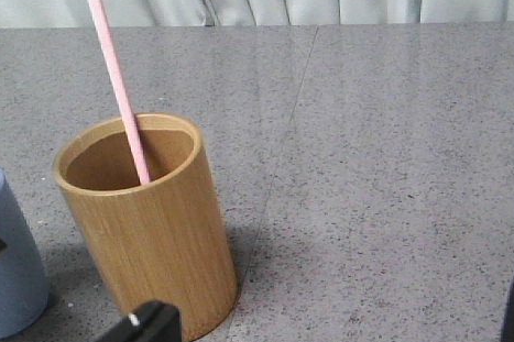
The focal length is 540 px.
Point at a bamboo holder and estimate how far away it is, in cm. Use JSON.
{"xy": [153, 235], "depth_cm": 30.0}
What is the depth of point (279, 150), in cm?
52.5
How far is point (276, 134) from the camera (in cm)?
54.7
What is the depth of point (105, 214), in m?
0.287
